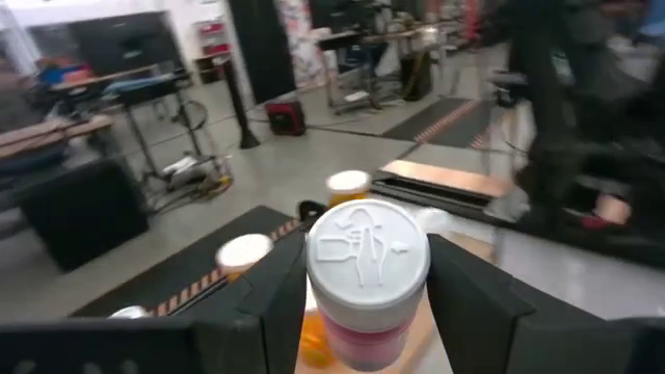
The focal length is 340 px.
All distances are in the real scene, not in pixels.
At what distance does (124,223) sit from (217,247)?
30.77 inches

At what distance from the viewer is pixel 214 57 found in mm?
4477

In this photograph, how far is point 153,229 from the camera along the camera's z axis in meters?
2.503

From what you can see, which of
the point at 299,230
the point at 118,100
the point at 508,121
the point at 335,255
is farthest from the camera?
the point at 118,100

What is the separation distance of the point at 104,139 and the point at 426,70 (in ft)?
11.243

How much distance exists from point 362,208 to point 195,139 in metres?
3.432

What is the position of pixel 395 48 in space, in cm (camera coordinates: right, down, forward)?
(73.1, -173.5, 410.0)

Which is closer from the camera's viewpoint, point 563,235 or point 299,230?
point 563,235

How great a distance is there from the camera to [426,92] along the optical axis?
424.2 cm

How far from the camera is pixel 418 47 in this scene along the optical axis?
3.993 metres

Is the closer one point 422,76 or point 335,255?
point 335,255

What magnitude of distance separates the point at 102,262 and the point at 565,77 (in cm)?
264.6

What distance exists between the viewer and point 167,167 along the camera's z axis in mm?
3127

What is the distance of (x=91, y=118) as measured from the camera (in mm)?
2560

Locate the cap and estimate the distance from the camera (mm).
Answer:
(366, 259), 101 mm

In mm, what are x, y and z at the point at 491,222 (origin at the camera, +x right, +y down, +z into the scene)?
(279, 58, 598)

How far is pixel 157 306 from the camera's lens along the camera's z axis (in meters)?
1.751

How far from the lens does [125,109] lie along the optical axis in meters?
2.878
